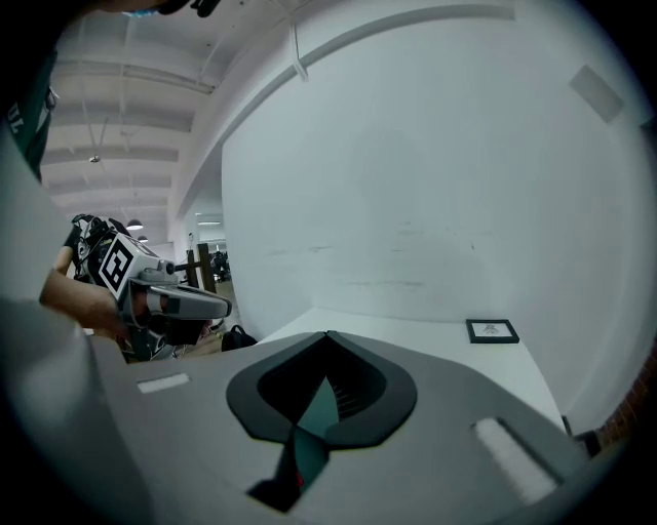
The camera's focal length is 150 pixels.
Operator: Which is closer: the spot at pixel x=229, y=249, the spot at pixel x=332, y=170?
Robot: The spot at pixel x=332, y=170
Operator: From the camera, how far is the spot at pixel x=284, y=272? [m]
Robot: About 0.812 m
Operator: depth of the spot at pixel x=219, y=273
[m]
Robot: About 3.220 m
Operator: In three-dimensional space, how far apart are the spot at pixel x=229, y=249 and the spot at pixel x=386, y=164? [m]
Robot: About 1.283 m
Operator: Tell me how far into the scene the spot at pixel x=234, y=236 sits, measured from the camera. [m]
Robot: About 1.084 m
